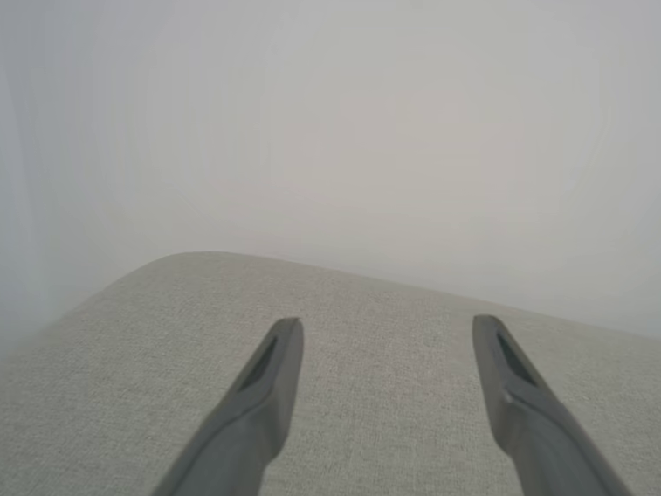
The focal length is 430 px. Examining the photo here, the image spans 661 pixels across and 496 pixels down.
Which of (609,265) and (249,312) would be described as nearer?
(249,312)

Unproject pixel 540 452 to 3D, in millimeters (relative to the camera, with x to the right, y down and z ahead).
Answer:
(33, 32, 62)

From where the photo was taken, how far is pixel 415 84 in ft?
1.763

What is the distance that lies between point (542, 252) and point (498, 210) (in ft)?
0.323

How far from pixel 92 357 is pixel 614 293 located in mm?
667

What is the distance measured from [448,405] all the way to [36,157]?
68.2 centimetres

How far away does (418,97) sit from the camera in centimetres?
54.3

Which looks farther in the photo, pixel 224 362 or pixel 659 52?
pixel 659 52

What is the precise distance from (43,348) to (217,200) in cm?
33.8

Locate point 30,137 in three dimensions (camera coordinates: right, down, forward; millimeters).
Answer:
(-425, -158, 668)

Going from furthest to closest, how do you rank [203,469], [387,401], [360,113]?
[360,113] > [387,401] > [203,469]

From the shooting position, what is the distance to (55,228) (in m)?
0.719

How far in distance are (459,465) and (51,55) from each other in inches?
27.23

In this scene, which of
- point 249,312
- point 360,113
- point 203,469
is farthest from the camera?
point 360,113

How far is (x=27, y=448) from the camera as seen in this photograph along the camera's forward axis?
26.7cm

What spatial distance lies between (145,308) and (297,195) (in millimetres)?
283

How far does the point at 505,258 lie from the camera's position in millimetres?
615

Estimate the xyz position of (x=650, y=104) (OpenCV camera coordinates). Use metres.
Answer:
(0.402, -0.184, 0.489)

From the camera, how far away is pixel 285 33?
1.778 feet

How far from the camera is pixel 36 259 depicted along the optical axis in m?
0.743

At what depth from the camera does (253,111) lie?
1.940 ft

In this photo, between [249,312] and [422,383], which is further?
[249,312]

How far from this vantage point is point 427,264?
0.642 meters
